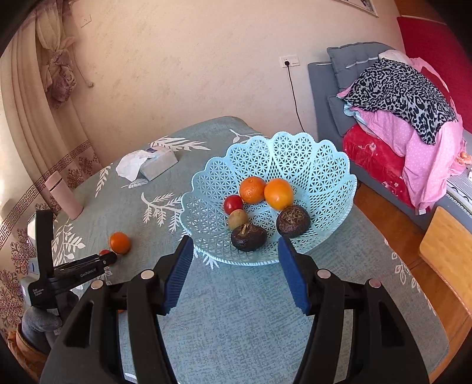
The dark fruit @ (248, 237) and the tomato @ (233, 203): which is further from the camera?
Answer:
the tomato
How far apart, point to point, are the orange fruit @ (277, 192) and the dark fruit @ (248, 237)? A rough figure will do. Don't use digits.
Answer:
three inches
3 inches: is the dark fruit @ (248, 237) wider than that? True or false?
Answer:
false
